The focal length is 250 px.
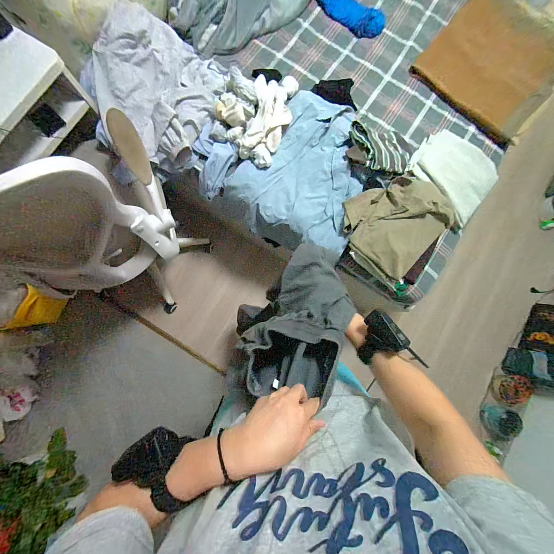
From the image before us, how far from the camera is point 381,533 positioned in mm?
213

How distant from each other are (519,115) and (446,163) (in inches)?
15.03

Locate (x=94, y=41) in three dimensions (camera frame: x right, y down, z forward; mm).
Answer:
(-582, -752, 784)

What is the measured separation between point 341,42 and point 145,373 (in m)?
1.808

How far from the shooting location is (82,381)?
1248mm

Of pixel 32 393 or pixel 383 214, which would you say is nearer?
pixel 383 214

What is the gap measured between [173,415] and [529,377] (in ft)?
5.943

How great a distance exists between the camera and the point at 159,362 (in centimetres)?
132.3

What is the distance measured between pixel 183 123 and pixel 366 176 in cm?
65.2

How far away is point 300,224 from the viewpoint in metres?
0.864

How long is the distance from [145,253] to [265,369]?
649 mm

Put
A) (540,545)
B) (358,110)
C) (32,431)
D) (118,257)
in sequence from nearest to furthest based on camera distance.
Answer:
(540,545) → (118,257) → (358,110) → (32,431)

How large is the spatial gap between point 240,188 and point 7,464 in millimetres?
1584

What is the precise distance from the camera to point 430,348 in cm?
135.7

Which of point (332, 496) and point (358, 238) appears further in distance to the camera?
point (358, 238)

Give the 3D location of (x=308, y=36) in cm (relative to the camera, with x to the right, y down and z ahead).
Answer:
(13.0, -99.0, 101.1)

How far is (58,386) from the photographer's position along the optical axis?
121.3 cm

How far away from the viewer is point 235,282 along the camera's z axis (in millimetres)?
1308

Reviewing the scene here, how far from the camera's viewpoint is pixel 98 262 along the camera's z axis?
29.91 inches

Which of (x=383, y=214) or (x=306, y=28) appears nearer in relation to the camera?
(x=383, y=214)

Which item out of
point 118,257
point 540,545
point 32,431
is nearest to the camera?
point 540,545

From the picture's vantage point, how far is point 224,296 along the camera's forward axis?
1330mm

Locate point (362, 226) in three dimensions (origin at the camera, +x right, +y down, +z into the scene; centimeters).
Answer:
(27.9, -16.6, 80.3)
